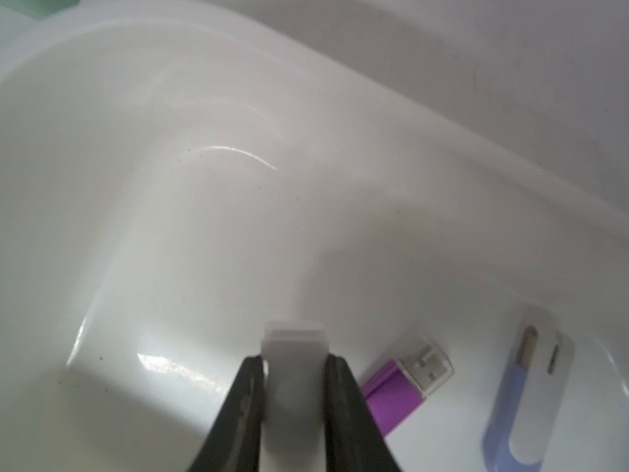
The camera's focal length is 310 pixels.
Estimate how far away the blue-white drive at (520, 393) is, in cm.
13.4
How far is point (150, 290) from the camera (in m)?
0.12
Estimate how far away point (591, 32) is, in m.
0.13
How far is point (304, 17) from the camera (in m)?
0.12
